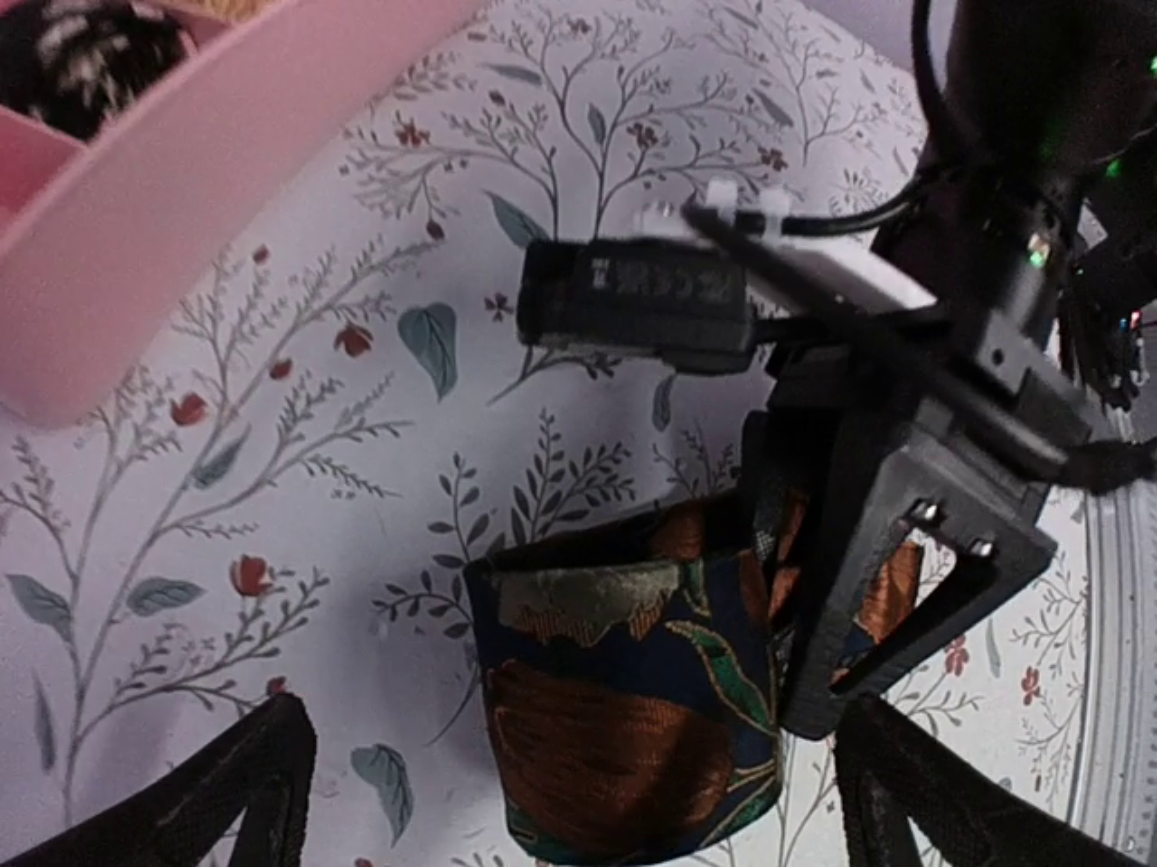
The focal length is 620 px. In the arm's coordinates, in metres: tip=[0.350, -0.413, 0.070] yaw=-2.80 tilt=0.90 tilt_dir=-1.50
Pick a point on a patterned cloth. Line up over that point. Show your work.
Patterned cloth: at (624, 633)
Going straight down, the gripper lands at: (541, 726)
Error right in the picture ≈ 0.013 m
Error up in the picture ≈ 0.019 m
Picture right, in the arm's axes = (cos(yaw), sin(yaw)) = (cos(-2.80), sin(-2.80)) = (-0.942, -0.335)
Picture up, in the arm's axes = (-sin(yaw), cos(yaw)) = (0.335, -0.942)
Move = error right × picture right + error up × picture up = 0.013 × (-0.942, -0.335) + 0.019 × (0.335, -0.942) = (-0.006, -0.022) m
New position = tip + move = (0.350, -0.413) + (-0.006, -0.022) = (0.344, -0.435) m
Length of the move = √((-0.006)² + (-0.022)²) = 0.023 m
Lined up already (within 0.02 m)? 0.023 ≥ 0.02, so no
